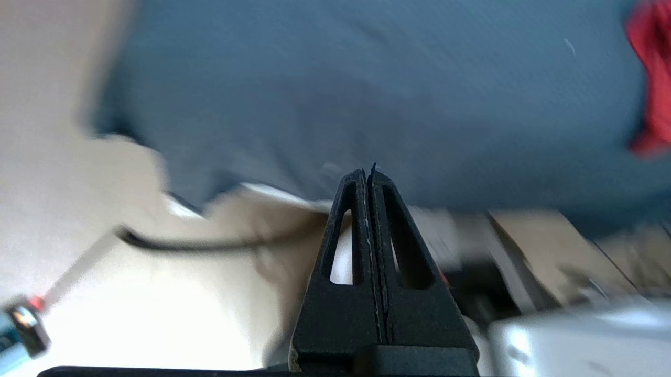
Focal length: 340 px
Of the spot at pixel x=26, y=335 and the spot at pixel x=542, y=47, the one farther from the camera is the spot at pixel x=26, y=335.
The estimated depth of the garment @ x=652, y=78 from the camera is 36 cm.
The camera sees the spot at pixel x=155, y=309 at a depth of 68 cm.
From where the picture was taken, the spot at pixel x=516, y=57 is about 31 cm away.
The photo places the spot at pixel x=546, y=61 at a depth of 33 cm.
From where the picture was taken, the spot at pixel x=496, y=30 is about 30 cm away.
